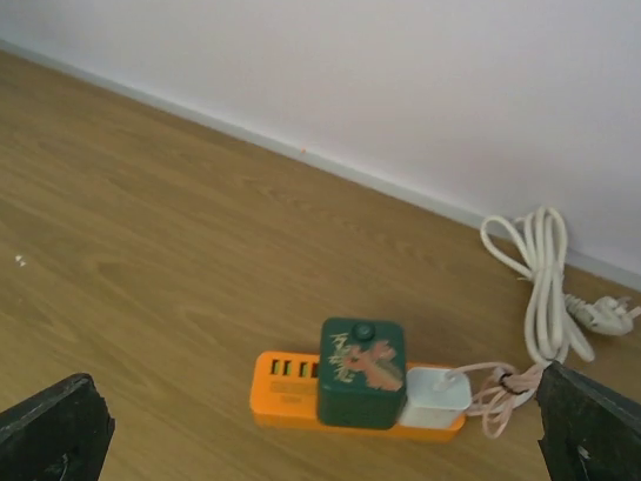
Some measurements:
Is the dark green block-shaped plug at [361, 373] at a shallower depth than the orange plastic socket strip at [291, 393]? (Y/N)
Y.
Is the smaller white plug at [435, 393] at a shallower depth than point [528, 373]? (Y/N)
Y.
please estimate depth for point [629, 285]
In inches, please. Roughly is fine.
18 inches.
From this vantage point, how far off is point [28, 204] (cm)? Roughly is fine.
50 centimetres.
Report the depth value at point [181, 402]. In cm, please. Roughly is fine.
37 centimetres.
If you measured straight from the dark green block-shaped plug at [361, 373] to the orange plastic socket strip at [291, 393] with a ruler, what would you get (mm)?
78 millimetres.
